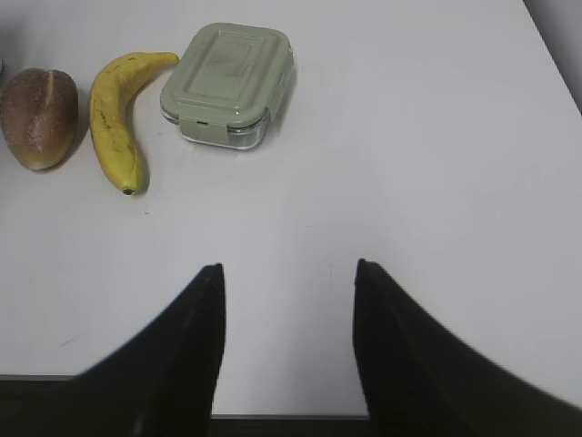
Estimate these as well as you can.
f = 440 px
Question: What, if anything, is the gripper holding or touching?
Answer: The gripper does not appear to be holding anything.

Question: Tell me if pixel (x=376, y=358) is farther away than pixel (x=314, y=287). Answer yes or no.
Answer: No

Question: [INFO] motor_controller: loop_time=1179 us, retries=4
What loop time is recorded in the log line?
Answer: 1179 us

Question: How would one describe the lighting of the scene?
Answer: The scene is evenly and brightly lit, with only soft shadows.

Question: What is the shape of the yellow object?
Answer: Long and curved

